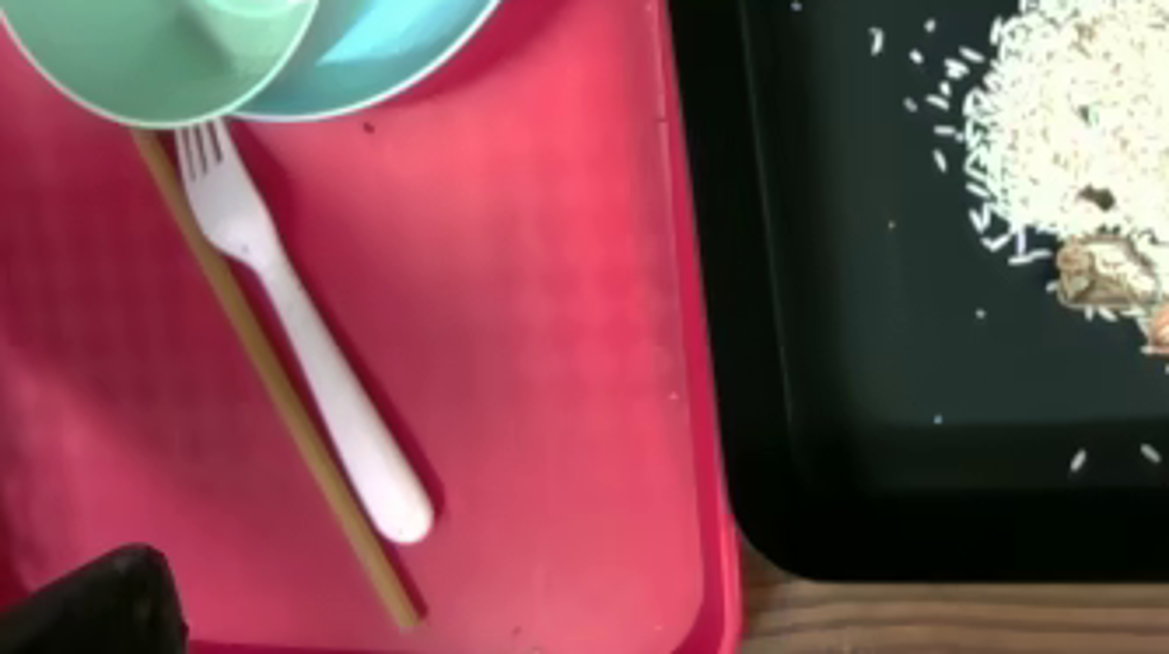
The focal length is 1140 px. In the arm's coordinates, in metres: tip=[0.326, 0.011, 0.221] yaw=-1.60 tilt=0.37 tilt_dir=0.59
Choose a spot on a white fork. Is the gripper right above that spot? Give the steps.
White fork: pixel (225, 197)
Where the gripper would land: (907, 213)
Offset right in the picture: about -0.214 m
Offset up in the picture: about -0.003 m
Picture right, in the arm's axes = (cos(yaw), sin(yaw)) = (cos(-1.60), sin(-1.60)) = (-0.029, -1.000)
Picture up, in the arm's axes = (-sin(yaw), cos(yaw)) = (1.000, -0.029)
Move = offset right * picture right + offset up * picture up = -0.214 * (-0.029, -1.000) + (-0.003) * (1.000, -0.029) = (0.003, 0.214) m
New position = tip + move = (0.326, 0.011) + (0.003, 0.214) = (0.329, 0.225) m
Distance to move = sqrt(0.003^2 + 0.214^2) = 0.214 m
Lined up (within 0.02 m)? 0.214 >= 0.02, so no
